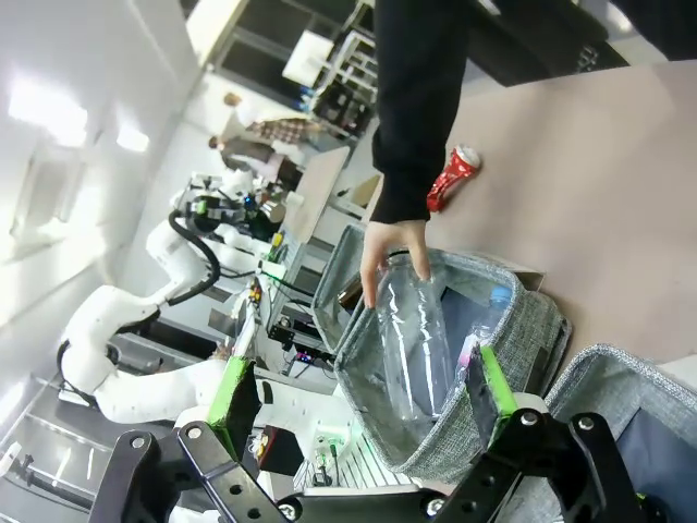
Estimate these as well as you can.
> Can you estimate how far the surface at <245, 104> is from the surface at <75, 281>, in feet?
10.1ft
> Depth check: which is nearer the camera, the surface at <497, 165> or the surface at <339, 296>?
the surface at <497, 165>
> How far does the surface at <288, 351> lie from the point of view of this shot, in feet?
8.2ft
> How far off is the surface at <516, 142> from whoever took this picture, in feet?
1.8ft
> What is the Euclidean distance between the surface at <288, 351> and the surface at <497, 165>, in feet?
7.0ft
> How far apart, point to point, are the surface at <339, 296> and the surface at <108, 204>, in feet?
12.4ft
